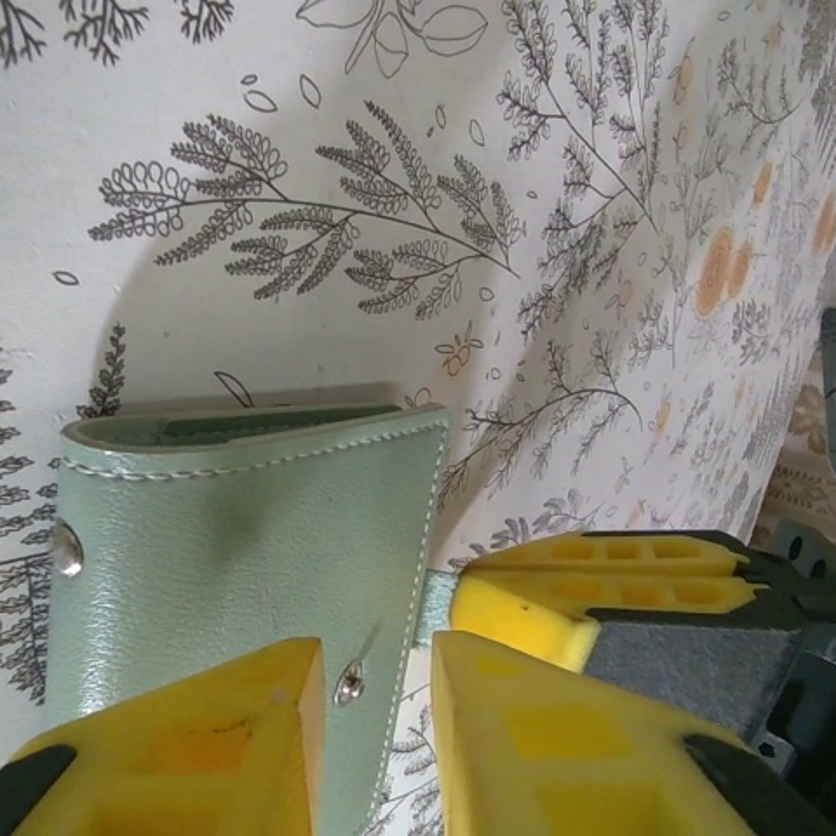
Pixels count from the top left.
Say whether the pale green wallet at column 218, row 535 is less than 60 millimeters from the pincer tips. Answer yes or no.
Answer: yes
